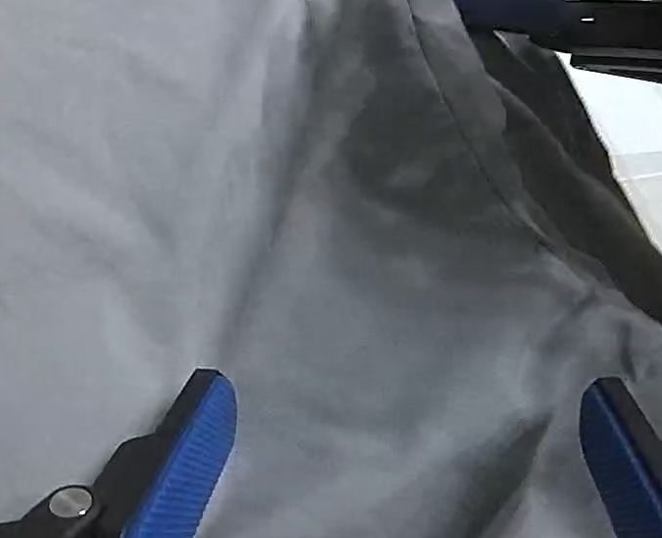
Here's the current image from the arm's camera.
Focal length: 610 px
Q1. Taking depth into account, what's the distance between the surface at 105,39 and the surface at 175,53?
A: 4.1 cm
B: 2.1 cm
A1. B

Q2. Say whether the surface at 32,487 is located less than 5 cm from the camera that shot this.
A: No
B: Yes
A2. A

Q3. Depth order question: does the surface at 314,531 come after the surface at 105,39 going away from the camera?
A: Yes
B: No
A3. B

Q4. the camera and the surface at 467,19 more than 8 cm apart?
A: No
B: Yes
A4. B

